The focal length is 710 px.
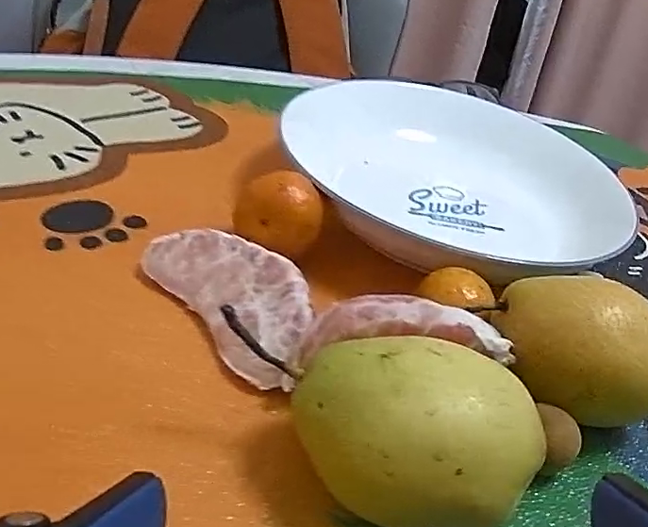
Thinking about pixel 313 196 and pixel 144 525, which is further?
pixel 313 196

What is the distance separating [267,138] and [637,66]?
159.3cm

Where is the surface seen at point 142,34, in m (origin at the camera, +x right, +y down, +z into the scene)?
(-0.197, -0.248, 0.713)

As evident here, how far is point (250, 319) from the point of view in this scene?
0.905 ft

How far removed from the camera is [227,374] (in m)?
0.268

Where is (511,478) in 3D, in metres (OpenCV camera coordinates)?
(0.055, 0.063, 0.195)

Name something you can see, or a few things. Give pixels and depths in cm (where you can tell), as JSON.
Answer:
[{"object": "tangerine", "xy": [279, 214], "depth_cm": 31.2}, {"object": "brown longan", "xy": [557, 436]}, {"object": "white plate", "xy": [350, 129], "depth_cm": 42.3}, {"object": "backpack", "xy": [237, 7], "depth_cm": 74.9}]

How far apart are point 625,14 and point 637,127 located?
0.358 m

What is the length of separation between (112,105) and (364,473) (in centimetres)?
34.5

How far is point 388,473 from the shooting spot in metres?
0.193

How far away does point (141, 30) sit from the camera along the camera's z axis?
0.714 meters

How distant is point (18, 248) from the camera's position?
0.310 m

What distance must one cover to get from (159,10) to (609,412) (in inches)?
25.66

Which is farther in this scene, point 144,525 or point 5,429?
point 5,429

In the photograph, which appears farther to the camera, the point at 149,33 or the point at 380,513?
the point at 149,33

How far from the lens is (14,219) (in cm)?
32.9

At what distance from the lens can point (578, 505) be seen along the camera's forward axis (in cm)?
24.0

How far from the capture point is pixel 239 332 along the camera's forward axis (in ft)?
0.865
